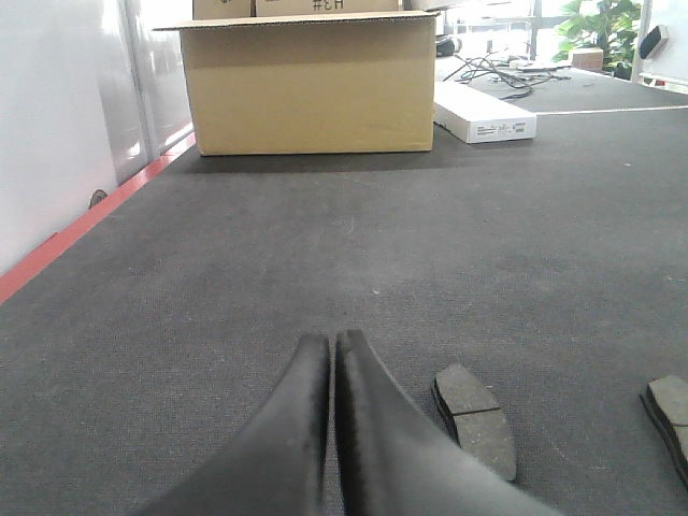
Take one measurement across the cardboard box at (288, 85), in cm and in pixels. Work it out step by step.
Physical size: about 45.6 cm
Opposite edges: (188, 89), (433, 80)
Size in pixels = sqrt((433 - 188)^2 + (89 - 80)^2) = 245 px
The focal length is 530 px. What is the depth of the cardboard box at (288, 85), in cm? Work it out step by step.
Depth = focal length * physical size / size in pixels = 530 * 45.6 / 245 = 98.6 cm
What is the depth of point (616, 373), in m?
0.388
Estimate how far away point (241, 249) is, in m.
0.626
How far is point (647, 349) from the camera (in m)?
0.413
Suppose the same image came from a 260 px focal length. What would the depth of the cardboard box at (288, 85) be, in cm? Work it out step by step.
Depth = focal length * physical size / size in pixels = 260 * 45.6 / 245 = 48.4 cm
